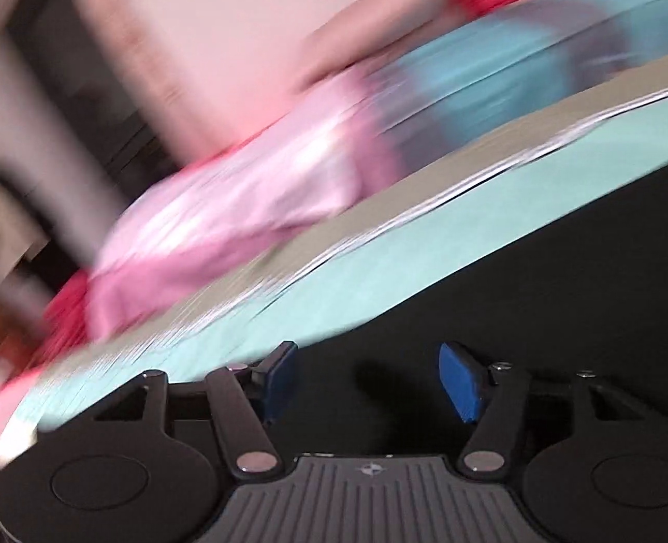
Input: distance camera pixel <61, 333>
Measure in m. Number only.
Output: 1.803
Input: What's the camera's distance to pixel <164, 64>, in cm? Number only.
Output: 125.7
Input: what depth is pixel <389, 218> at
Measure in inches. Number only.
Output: 11.2
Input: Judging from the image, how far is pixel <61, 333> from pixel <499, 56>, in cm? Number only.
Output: 236.8
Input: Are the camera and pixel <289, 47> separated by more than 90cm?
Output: Yes
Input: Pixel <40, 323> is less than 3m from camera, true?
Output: Yes
